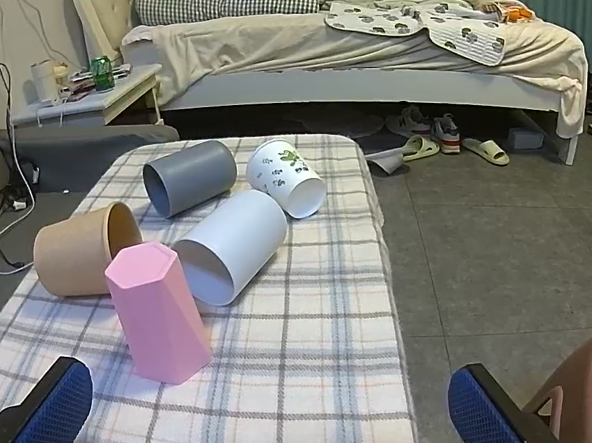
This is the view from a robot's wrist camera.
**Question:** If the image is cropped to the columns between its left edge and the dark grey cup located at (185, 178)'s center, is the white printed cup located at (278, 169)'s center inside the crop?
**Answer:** no

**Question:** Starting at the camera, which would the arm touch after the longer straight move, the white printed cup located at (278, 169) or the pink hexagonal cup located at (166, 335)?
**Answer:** the white printed cup

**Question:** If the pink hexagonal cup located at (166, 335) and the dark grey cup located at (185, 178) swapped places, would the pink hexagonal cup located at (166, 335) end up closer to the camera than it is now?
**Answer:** no

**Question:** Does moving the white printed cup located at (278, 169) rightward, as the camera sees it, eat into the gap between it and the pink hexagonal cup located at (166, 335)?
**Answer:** no

